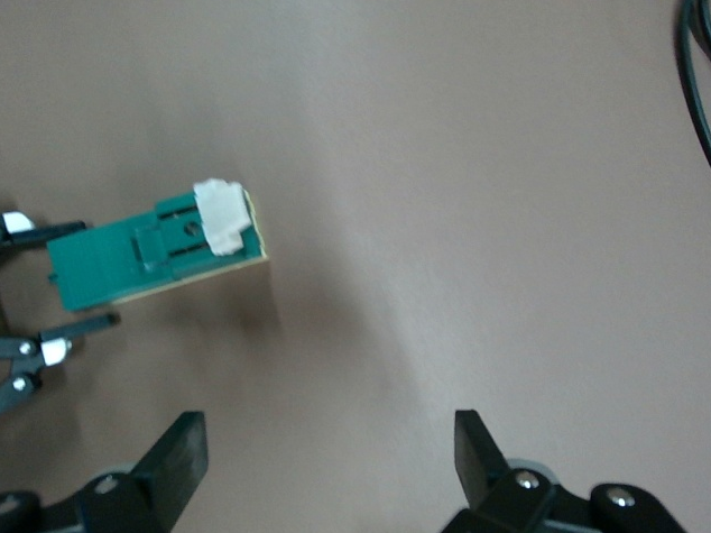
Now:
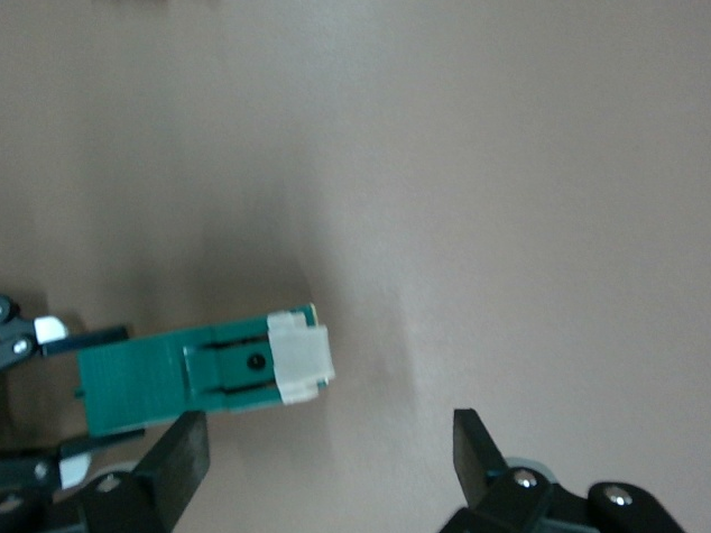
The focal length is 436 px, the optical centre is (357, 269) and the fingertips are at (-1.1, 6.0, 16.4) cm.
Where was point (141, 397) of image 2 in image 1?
[104, 275]
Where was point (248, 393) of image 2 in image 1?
[187, 254]
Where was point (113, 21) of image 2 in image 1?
out of view
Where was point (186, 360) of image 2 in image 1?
[137, 240]
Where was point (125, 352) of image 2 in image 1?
[85, 239]
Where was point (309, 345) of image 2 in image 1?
[228, 200]
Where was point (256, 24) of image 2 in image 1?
out of view
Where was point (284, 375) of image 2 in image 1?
[211, 230]
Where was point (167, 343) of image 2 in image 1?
[120, 228]
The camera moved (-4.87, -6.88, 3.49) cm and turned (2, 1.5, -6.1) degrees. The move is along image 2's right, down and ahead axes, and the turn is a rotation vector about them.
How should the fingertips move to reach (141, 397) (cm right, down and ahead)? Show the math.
Match in image 1: (104, 275)
Lens distortion: small
Without the rotation = (104, 275) rotated by (-2, -1.5, 6.1) degrees = (89, 262)
Disparity in y = 262 - 397 = -135 px
Pixels from centre = 262 - 269 = -7 px
Depth = (focal length * move down - pixels from centre * move ahead) / disparity = (436 * (-6.88) - (-7) * 3.49) / (-135) = (-2999.68 - (-24.43)) / (-135) = -2975.25 / (-135) = 22.0 cm
Right of the camera ~ -11.0 cm
Down from the camera ~ 6.6 cm
Offset = (right, down, depth) - fingertips = (-11.0, 6.6, 22.0) - (-1.1, 6.0, 16.4) = (-9.9, 0.6, 5.6) cm
Would the fingertips close on that exact spot? no
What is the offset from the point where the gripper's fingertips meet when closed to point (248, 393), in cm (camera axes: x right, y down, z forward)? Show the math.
Match in image 1: (187, 254)
Lens distortion: small
Without the rotation = (187, 254) rotated by (-2, -1.5, 6.1) degrees = (176, 250)
Disparity in y = 250 - 393 = -143 px
Pixels from centre = 250 - 269 = -19 px
Depth = (focal length * move down - pixels from centre * move ahead) / disparity = (436 * (-6.88) - (-19) * 3.49) / (-143) = (-2999.68 - (-66.31)) / (-143) = -2933.37 / (-143) = 20.5 cm
Right of the camera = (x - centre x) * depth / focal length = (248 - 357) * 20.5 / 436 = -5.1 cm
Down from the camera = (y - centre y) * depth / focal length = (393 - 269) * 20.5 / 436 = 5.8 cm
Offset = (right, down, depth) - fingertips = (-5.1, 5.8, 20.5) - (-1.1, 6.0, 16.4) = (-4.0, -0.2, 4.1) cm
Would the fingertips close on that exact spot? no
